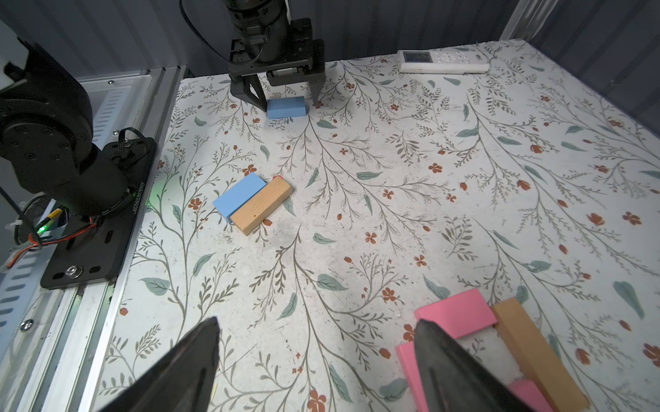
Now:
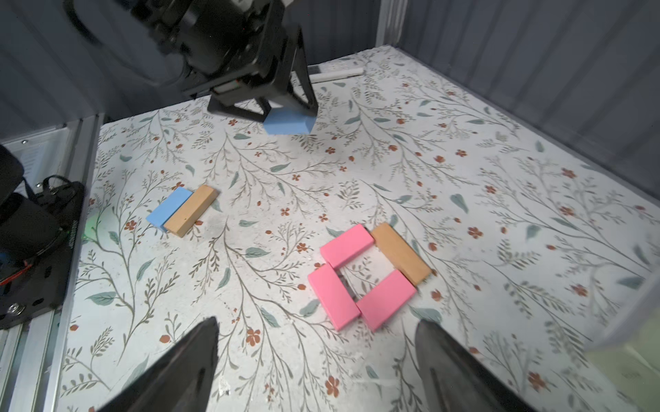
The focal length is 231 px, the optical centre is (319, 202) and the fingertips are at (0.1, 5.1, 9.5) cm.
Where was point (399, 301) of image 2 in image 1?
out of view
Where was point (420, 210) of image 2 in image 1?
[563, 291]
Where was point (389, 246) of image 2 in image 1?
[521, 340]
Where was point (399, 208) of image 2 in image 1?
[530, 278]
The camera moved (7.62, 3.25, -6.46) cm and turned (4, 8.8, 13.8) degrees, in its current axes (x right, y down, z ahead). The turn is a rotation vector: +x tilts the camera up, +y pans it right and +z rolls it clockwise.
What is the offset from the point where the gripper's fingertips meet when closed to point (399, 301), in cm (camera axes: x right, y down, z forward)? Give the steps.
In image 1: out of view, so can't triangulate
Depth by eye ≈ 23.8 cm
Right of the camera ≈ 8.3 cm
Down from the camera ≈ 9.5 cm
Offset = (right, down, depth) − fingertips = (8.3, 9.5, 23.8) − (0.1, 5.1, 9.5) = (8.2, 4.4, 14.3) cm
Between the fingers? no
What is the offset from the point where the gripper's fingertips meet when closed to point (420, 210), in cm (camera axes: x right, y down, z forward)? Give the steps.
In image 1: (563, 291)
Lens distortion: small
Corrected for the turn = (563, 291) rotated by (-4, -8.8, -13.8) degrees = (515, 246)
Parallax in x = 515 − 420 = 95 px
Pixels from centre = 515 − 319 = 196 px
Depth = (focal length × move right − pixels from centre × move ahead) ÷ parallax = (231 × 7.62 − 196 × (-6.46)) ÷ 95 = (1760.22 − (-1266.16)) ÷ 95 = 3026.38 ÷ 95 = 31.9 cm
Right of the camera = (x − centre x) × depth ÷ focal length = (420 − 319) × 31.9 ÷ 231 = 13.9 cm
Down from the camera = (y − centre y) × depth ÷ focal length = (210 − 202) × 31.9 ÷ 231 = 1.1 cm
Offset = (right, down, depth) − fingertips = (13.9, 1.1, 31.9) − (0.1, 5.1, 9.5) = (13.8, -4.0, 22.4) cm
Between the fingers? no
